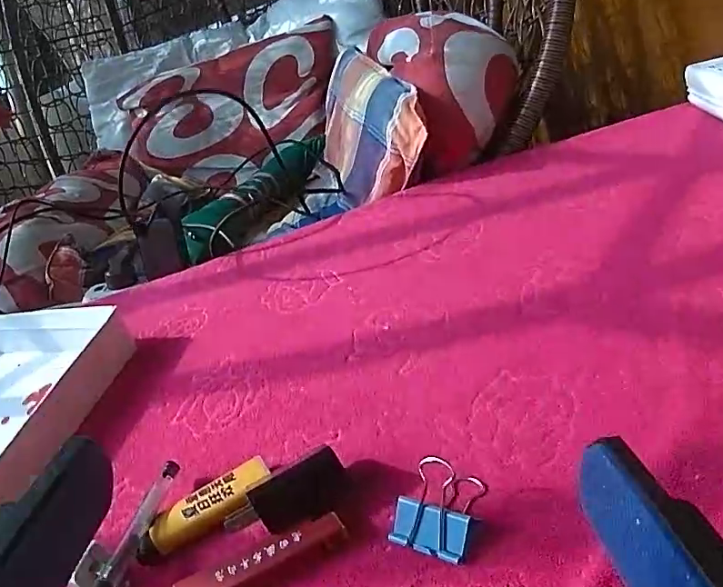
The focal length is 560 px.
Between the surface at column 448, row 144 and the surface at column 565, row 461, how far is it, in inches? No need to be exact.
13 inches
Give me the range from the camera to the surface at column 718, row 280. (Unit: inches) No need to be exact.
10 inches
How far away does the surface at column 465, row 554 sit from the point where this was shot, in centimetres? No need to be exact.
19 centimetres
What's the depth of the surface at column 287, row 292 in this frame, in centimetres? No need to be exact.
41 centimetres
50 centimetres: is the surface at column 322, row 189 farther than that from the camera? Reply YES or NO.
YES
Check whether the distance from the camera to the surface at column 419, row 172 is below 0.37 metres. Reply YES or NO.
NO
